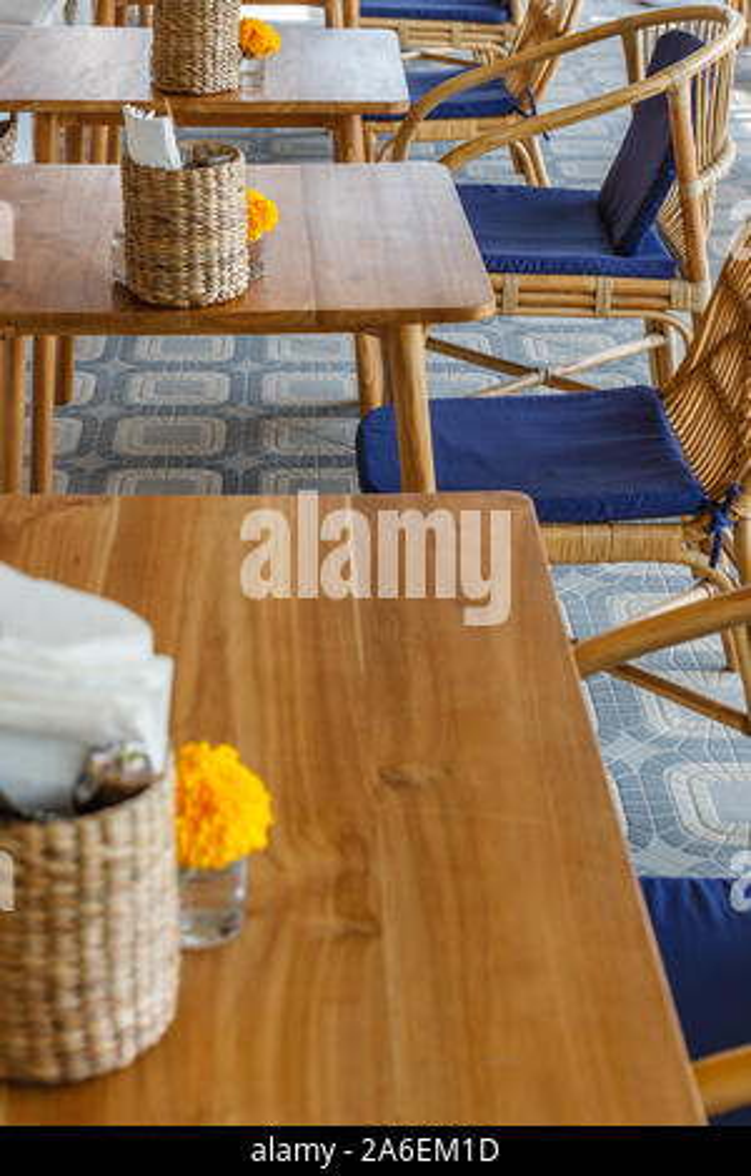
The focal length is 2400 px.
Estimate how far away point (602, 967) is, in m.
1.94
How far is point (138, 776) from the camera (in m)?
1.82
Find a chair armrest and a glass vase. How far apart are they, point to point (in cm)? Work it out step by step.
Chair armrest: at (556, 118), depth ~ 354.1 cm
Glass vase: at (211, 907), depth ~ 194.6 cm
Difference across the image ~ 103.1 cm
Depth difference = 354.1 - 194.6 = 159.5 cm
Total distance = sqrt(difference across the image**2 + depth difference**2) = sqrt(103.1**2 + 159.5**2) = 189.9 cm
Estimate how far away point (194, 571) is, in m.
2.29
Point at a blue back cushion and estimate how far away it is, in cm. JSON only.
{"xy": [644, 156], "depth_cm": 366.0}
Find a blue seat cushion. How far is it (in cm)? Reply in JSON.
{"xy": [549, 454], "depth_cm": 302.6}
